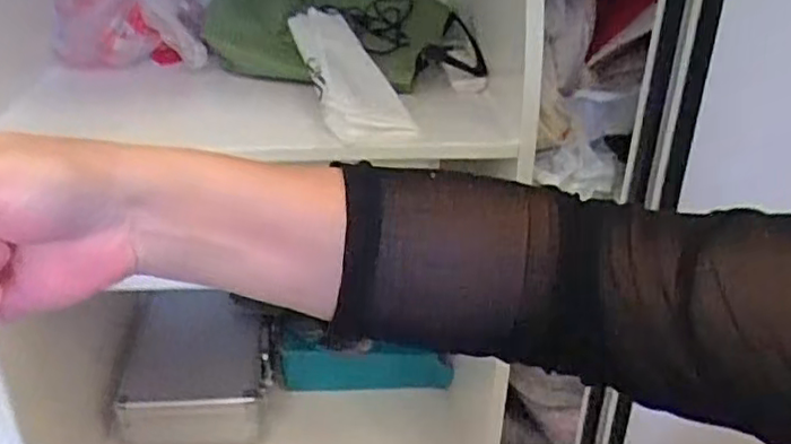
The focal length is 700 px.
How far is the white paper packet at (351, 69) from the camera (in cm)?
86.3
